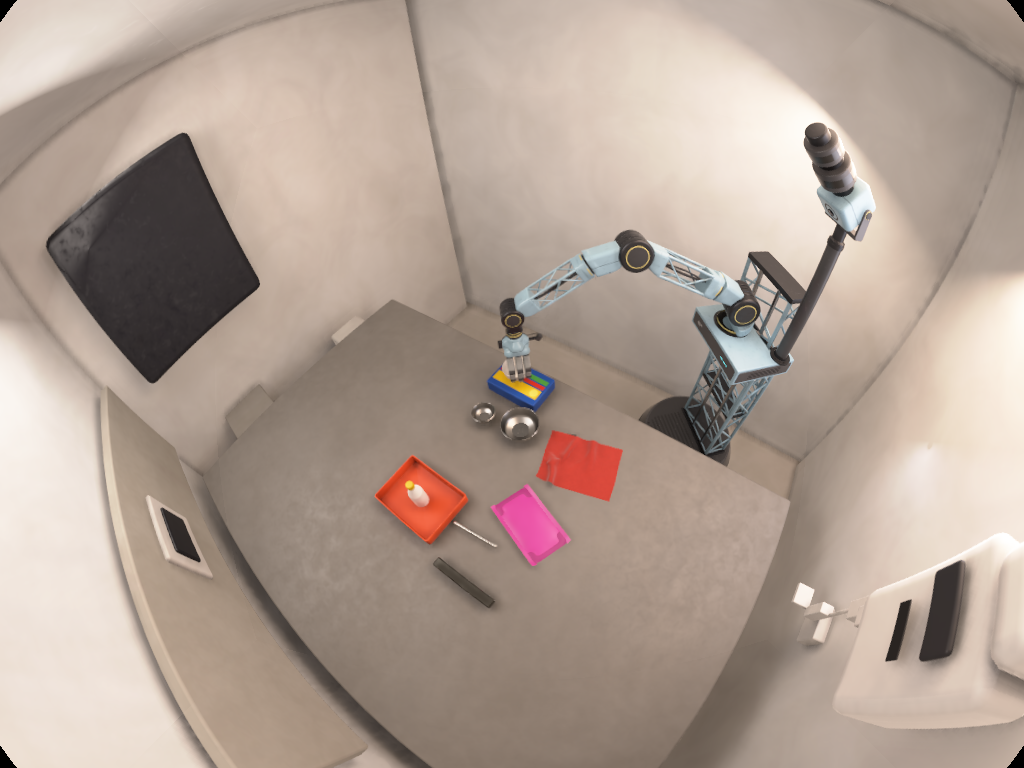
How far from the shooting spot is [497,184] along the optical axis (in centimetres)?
216.9

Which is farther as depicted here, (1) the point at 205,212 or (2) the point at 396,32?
(2) the point at 396,32

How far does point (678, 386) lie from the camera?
242.0 cm

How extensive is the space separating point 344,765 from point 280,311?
2131 mm

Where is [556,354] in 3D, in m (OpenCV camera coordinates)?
(0.338, -0.224, 2.849)

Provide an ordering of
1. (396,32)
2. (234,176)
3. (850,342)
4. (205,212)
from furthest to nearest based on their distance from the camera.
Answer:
(396,32) → (850,342) → (234,176) → (205,212)

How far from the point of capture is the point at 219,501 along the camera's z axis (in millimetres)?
1344

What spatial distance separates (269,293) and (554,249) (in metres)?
1.73

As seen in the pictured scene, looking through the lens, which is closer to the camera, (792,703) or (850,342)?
(792,703)

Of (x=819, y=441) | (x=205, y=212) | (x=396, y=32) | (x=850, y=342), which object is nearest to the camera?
(x=205, y=212)

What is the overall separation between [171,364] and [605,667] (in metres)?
2.17

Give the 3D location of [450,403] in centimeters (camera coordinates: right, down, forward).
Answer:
(-26.1, 8.3, 158.8)

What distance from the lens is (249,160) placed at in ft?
4.23

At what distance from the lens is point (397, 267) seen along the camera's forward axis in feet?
8.04

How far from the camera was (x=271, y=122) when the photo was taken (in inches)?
49.92

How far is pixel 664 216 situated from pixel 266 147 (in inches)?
79.81

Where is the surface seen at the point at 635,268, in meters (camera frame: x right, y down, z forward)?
(0.388, -0.363, 1.106)

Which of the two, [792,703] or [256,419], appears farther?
[256,419]

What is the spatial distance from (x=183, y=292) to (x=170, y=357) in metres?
0.32

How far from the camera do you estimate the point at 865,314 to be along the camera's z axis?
1213 mm

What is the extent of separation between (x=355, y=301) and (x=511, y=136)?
1416mm

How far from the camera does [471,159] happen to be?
213.0cm

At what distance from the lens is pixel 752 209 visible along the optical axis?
133.2cm
